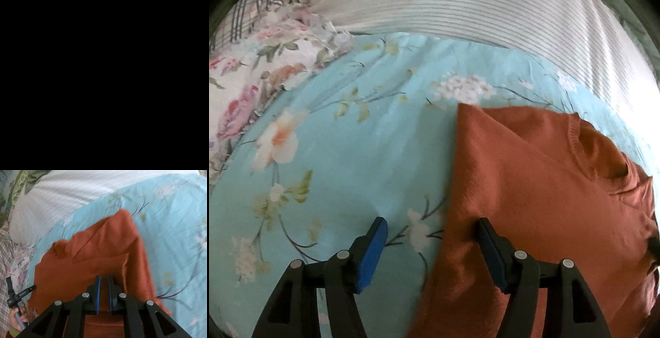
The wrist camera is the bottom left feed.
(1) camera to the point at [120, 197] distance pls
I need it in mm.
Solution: about 240 mm
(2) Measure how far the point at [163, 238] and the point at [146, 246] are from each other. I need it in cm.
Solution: about 3.2 cm
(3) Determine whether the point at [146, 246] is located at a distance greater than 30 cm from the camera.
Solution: no
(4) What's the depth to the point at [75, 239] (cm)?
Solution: about 23.1 cm
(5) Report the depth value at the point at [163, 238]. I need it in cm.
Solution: about 11.6 cm
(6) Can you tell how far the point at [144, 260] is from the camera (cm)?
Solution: about 11.5 cm
